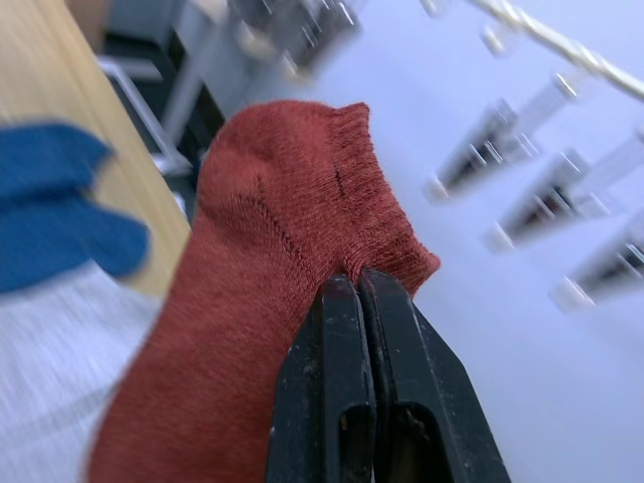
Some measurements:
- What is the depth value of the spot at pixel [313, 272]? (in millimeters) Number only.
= 106
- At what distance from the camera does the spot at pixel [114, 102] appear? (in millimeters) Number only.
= 421
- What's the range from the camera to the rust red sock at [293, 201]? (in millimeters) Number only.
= 113
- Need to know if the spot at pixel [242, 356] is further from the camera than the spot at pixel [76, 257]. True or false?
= False
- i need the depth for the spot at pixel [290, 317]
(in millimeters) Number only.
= 102
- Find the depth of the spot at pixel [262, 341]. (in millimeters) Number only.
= 99
